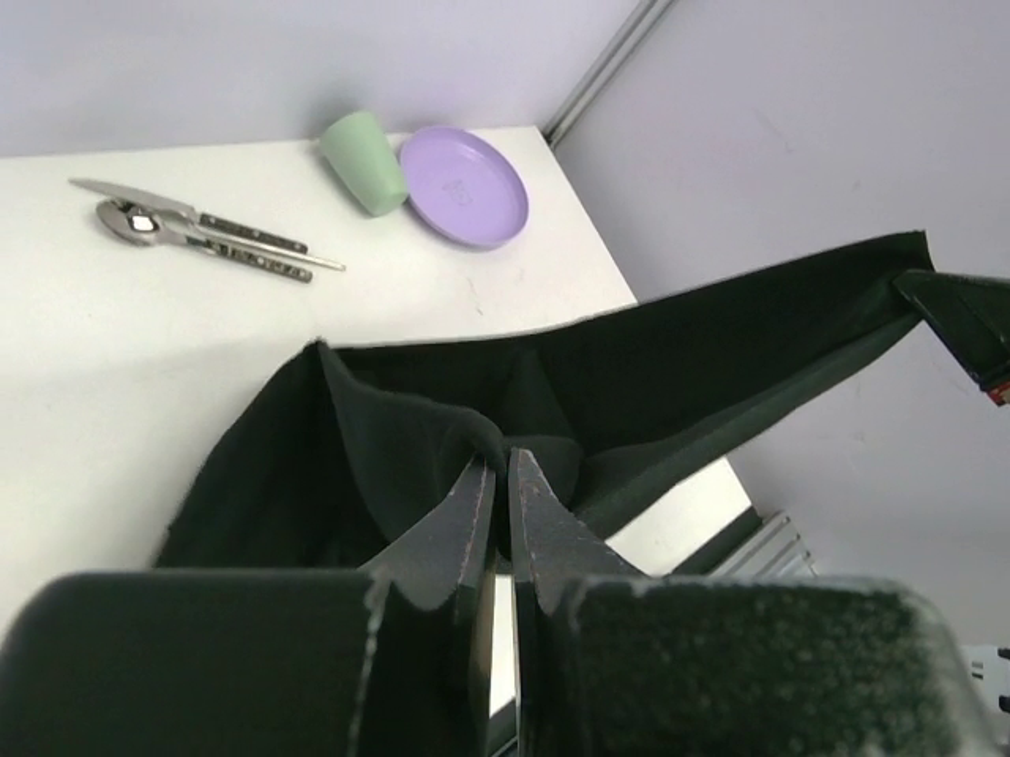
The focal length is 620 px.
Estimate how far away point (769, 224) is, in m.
0.860
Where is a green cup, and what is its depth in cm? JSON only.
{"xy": [355, 149], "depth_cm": 74.0}
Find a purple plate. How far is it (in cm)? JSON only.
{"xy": [467, 193], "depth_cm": 88.4}
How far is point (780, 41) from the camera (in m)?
0.782
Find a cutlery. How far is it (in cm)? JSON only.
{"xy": [131, 221], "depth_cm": 60.8}
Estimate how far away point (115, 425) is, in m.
0.550
